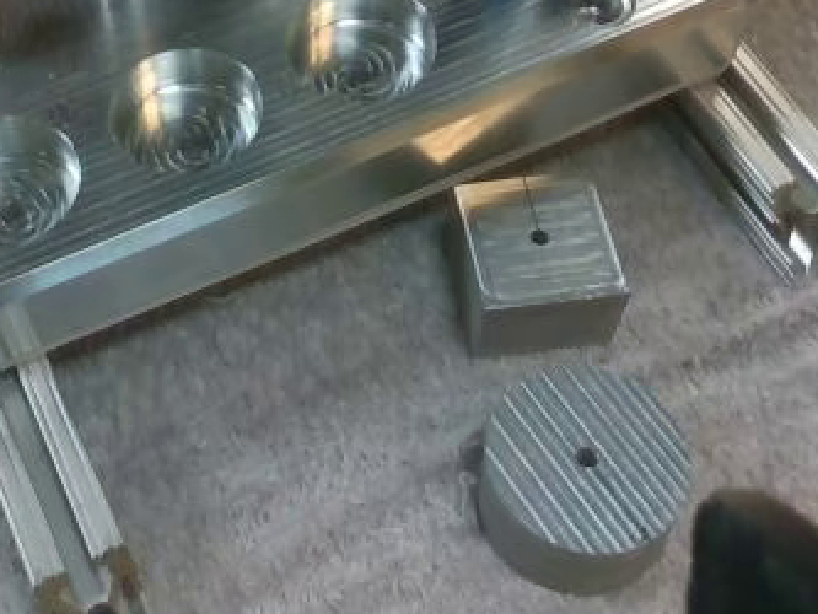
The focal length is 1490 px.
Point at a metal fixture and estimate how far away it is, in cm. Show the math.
Pixel: (541, 283)
Endpoints: (530, 177), (547, 348)
Size in the image = sqrt((547 - 530)**2 + (348 - 177)**2) = 172 px
Physical size ~ 4.7 cm
Depth = focal length * physical size / size in the image = 1490 * 4.7 / 172 = 40.7 cm
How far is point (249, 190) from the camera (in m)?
0.384
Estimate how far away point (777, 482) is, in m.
0.390
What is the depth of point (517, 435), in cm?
37.1
